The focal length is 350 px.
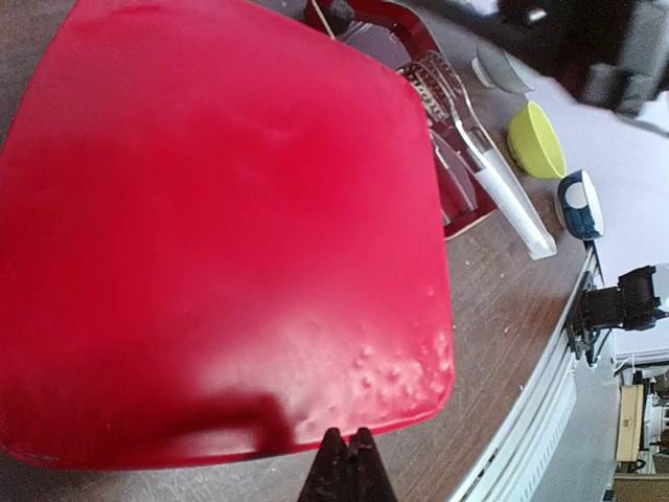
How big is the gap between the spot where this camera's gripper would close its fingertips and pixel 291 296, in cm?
4.8

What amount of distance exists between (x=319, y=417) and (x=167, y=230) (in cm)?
7.4

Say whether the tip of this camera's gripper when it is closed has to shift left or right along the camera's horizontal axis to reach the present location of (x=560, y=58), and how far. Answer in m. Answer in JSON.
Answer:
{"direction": "right", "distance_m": 0.082}

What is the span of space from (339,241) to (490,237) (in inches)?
9.90

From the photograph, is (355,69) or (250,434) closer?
(250,434)

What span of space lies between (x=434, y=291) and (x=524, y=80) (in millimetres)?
391

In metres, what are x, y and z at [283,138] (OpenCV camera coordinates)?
(-0.021, -0.044, 0.119)

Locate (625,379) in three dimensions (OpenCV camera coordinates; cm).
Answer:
(67.4, 28.1, 62.2)

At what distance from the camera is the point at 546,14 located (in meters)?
0.091

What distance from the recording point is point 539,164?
0.386m

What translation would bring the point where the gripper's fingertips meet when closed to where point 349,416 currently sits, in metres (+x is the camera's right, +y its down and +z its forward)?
(0.001, 0.000, 0.020)

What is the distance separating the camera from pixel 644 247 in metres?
0.527

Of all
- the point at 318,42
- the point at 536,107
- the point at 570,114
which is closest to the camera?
the point at 318,42

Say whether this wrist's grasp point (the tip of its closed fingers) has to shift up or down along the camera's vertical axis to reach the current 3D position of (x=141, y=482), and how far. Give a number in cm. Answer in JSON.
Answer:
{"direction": "down", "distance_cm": 4.5}

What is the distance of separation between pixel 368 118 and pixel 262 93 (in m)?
0.053

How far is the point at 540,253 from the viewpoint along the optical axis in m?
0.323

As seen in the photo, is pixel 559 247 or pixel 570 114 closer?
pixel 559 247

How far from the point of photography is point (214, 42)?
0.108 meters

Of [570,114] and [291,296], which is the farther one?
[570,114]

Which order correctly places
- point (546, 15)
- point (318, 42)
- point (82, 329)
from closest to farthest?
point (82, 329), point (546, 15), point (318, 42)

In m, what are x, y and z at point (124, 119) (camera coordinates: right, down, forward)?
(-0.065, -0.042, 0.085)

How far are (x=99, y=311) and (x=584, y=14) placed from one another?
7.11 inches

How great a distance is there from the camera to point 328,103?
0.136m

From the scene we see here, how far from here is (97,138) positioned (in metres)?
0.079

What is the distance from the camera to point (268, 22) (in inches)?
4.97

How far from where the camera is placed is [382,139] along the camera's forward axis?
0.499 feet

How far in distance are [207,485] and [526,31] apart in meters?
0.235
